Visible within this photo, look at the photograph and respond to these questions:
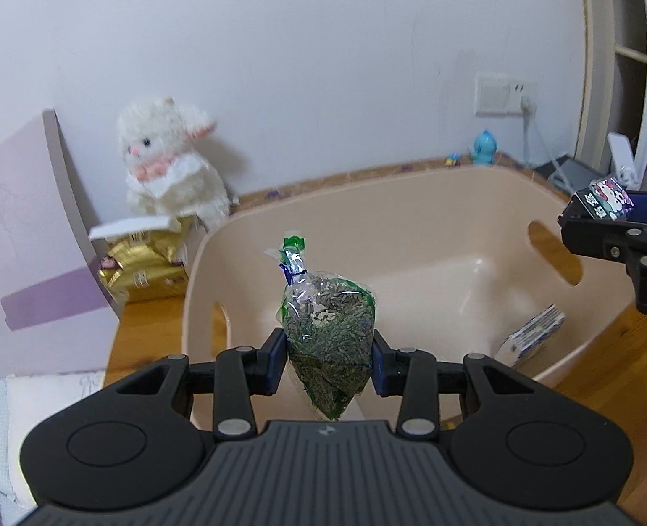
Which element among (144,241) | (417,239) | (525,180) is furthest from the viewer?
(144,241)

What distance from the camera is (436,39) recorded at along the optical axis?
0.428 meters

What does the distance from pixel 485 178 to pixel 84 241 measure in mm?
619

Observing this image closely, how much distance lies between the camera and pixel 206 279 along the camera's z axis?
8.59 inches

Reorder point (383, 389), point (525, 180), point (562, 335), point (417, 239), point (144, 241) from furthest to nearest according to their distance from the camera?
point (144, 241) > point (417, 239) > point (525, 180) > point (562, 335) > point (383, 389)

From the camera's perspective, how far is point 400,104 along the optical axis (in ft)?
1.640

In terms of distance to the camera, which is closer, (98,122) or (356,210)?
(356,210)

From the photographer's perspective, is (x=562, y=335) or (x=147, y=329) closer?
(x=562, y=335)

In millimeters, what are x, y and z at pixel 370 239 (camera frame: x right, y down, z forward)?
(45, -22, 297)

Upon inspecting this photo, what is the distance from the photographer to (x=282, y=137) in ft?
1.644

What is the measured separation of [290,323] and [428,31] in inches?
21.78

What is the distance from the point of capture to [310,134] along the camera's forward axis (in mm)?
508

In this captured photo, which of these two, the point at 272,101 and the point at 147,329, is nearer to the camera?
the point at 147,329

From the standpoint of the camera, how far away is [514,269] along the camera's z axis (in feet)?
0.943

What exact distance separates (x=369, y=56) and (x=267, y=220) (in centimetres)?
37.5

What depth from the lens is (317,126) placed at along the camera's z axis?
1.645 ft

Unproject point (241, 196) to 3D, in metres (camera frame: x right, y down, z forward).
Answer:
(-0.149, -0.120, 0.546)

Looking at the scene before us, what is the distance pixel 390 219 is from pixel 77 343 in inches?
26.76

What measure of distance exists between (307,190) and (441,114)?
29.9 cm

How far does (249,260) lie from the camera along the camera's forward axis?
0.274m

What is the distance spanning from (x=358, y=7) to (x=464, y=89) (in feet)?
0.848

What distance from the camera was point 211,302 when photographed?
0.214 m

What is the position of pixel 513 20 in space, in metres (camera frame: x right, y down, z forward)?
(0.386, -0.493, 0.402)
